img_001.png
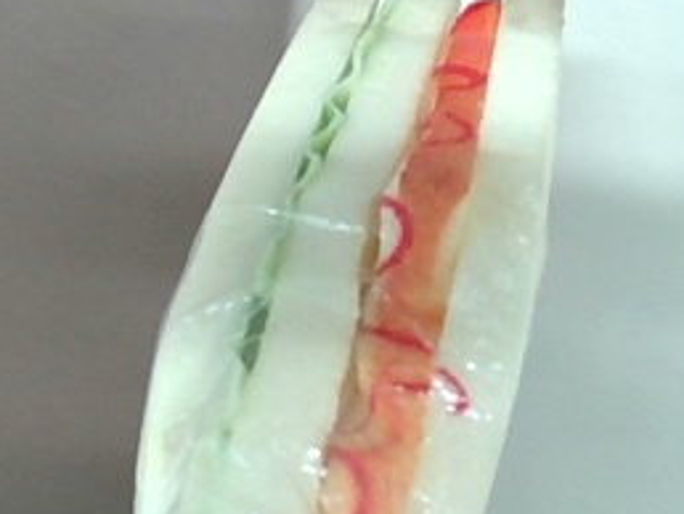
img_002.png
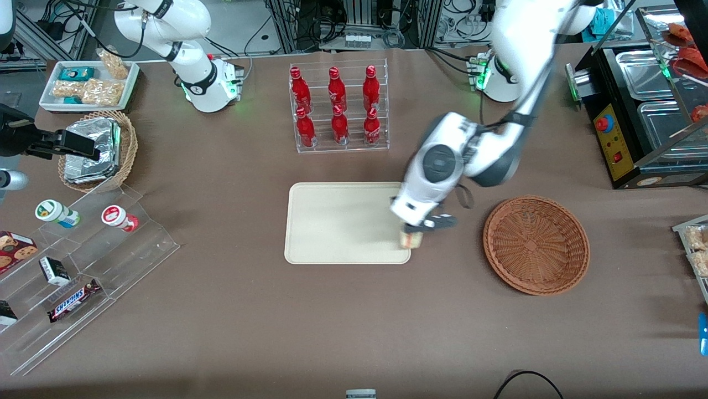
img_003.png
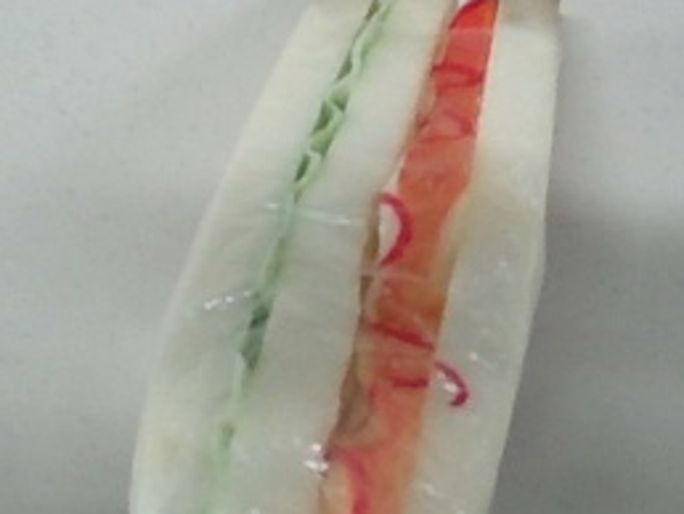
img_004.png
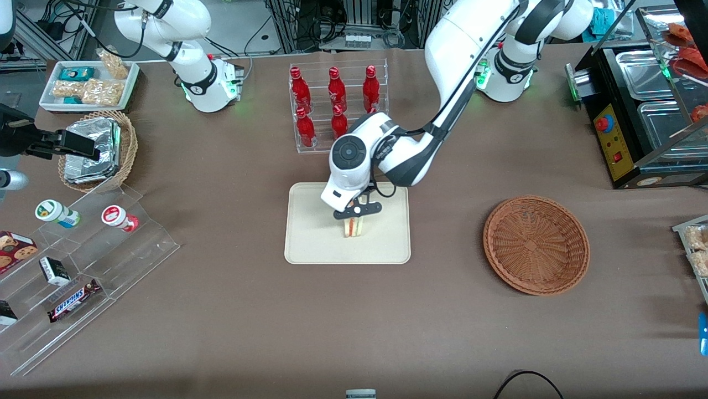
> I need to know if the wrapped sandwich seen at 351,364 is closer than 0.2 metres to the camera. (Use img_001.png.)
yes
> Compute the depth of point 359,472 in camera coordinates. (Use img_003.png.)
That's 0.118 metres.
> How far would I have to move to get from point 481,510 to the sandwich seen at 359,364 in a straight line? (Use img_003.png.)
About 0.023 metres.
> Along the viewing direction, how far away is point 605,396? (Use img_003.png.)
Roughly 0.230 metres.
